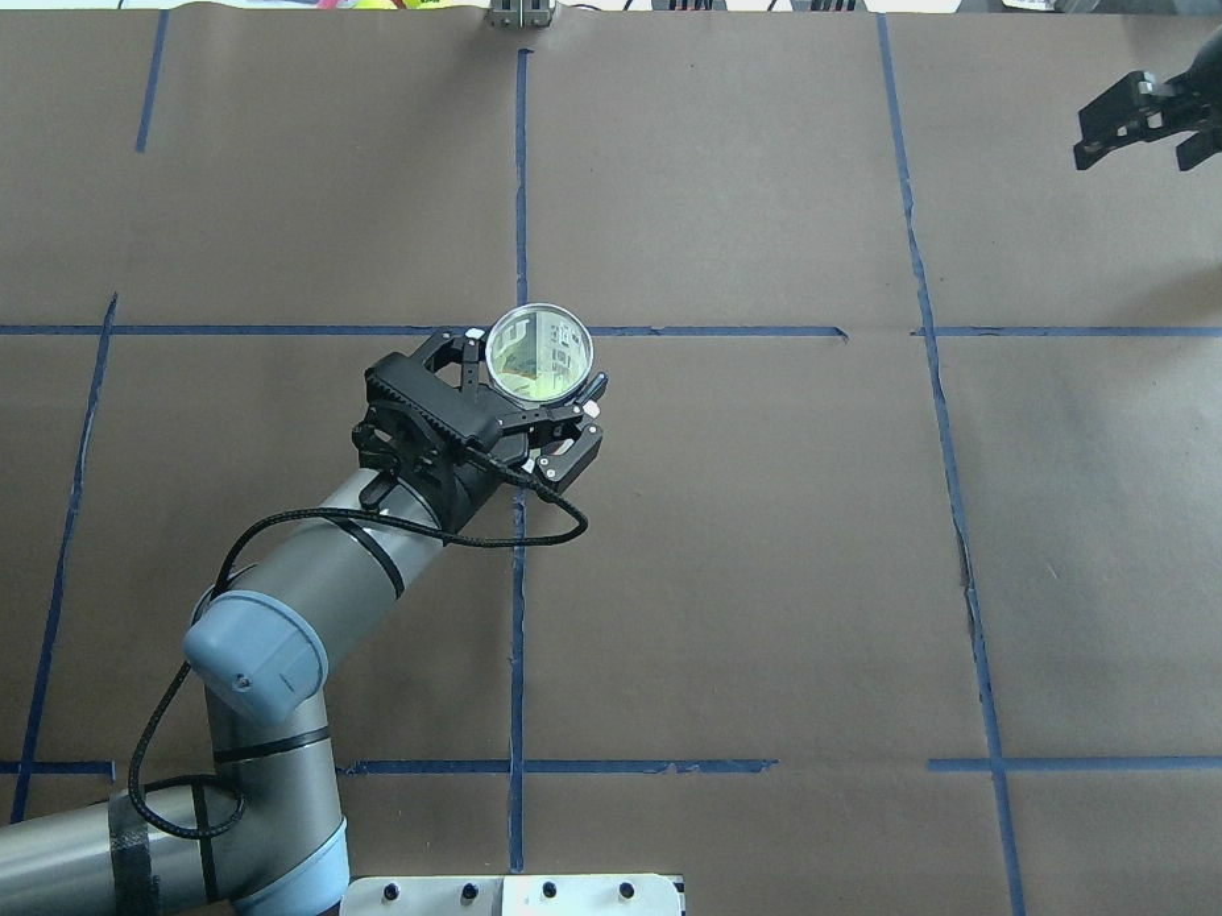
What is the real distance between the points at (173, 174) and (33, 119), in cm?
17.4
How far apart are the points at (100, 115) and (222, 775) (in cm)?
73.6
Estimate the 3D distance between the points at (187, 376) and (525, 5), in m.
0.533
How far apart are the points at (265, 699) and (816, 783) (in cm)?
47.7
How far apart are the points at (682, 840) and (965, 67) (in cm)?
86.0
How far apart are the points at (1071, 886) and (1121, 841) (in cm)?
5.6
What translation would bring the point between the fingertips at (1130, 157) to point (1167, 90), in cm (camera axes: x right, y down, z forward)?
-3.9, -1.5, -10.2
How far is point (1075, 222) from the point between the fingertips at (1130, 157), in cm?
21.1
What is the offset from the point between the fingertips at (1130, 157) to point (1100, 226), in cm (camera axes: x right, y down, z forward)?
9.6, 0.9, 19.8
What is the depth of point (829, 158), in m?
0.974
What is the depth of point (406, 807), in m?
0.743
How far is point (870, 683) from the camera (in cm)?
78.6
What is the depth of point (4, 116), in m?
0.982
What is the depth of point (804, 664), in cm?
78.9
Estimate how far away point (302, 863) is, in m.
0.572
